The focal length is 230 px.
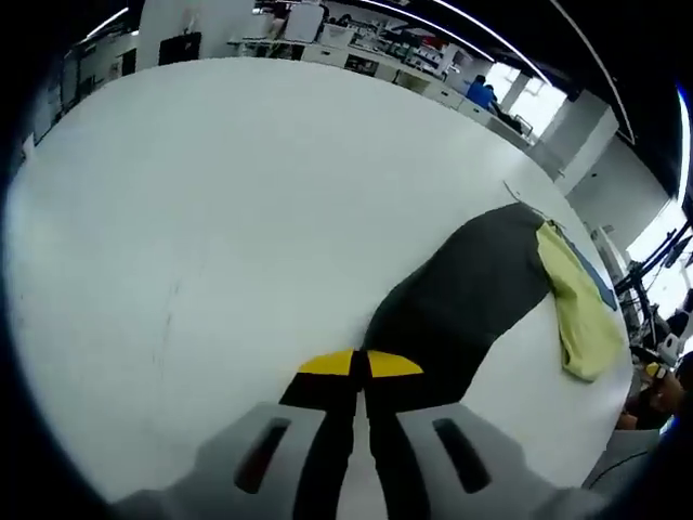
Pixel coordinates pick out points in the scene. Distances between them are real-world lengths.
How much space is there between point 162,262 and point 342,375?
0.14 metres

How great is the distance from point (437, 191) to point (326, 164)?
0.14m

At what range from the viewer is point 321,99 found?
34.2 centimetres

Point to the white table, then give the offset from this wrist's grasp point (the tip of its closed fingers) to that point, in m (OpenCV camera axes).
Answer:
(217, 217), offset (-0.103, -0.079, 0.023)

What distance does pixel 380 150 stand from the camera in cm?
27.4

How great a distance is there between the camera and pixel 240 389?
9.4 cm

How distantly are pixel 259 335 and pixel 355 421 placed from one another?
0.07 meters

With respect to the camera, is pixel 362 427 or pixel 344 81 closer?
pixel 362 427

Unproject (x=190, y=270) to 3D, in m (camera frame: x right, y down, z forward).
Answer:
(-0.109, 0.010, 0.120)

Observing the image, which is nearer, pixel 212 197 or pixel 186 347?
pixel 186 347

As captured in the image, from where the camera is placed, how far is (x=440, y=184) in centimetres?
27.0

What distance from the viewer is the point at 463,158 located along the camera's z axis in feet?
1.21

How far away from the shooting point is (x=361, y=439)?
0.313 feet

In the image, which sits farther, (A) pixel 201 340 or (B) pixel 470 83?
(B) pixel 470 83

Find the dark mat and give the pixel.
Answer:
(466, 293)

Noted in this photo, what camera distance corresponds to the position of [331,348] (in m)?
0.12

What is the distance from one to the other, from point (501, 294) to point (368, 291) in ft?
0.44

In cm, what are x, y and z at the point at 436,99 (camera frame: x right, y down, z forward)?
(76.3, -149.1, 172.2)

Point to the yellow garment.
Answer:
(578, 314)

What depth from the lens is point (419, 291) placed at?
0.481ft
